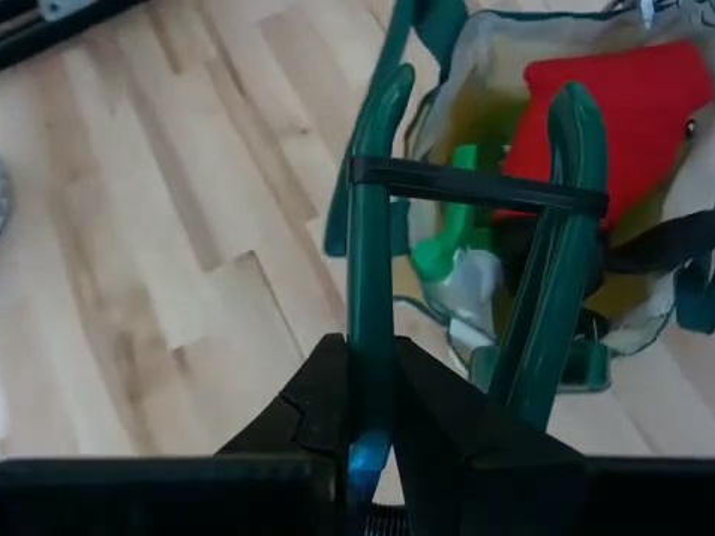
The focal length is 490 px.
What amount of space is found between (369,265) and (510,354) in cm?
3.6

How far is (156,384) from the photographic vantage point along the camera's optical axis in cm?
34.5

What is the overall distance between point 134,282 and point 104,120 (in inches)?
6.14

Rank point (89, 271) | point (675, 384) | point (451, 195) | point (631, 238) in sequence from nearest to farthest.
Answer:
point (451, 195) → point (631, 238) → point (675, 384) → point (89, 271)

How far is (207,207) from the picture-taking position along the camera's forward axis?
0.384 m

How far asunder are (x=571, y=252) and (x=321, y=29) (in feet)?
1.293

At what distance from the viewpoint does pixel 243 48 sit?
16.79 inches

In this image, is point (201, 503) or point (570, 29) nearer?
point (201, 503)

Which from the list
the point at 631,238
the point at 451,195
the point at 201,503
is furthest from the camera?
the point at 631,238

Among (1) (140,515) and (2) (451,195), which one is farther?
(2) (451,195)

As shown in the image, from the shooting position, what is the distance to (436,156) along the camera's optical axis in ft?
0.831

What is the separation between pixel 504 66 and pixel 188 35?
0.315 meters

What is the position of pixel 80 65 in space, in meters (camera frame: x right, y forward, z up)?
(-0.257, 0.431, 0.188)

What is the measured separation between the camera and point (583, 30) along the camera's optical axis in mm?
240

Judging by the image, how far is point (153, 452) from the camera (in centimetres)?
33.1

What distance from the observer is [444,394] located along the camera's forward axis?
0.252 feet

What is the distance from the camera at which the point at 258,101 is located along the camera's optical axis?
16.14 inches

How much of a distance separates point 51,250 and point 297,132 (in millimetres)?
224

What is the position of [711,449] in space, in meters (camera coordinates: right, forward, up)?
(0.222, 0.317, -0.115)

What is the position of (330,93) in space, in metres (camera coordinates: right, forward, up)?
(-0.023, 0.408, 0.147)

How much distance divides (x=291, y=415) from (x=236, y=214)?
331mm

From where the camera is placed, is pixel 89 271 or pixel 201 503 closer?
pixel 201 503

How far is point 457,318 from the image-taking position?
24.3cm
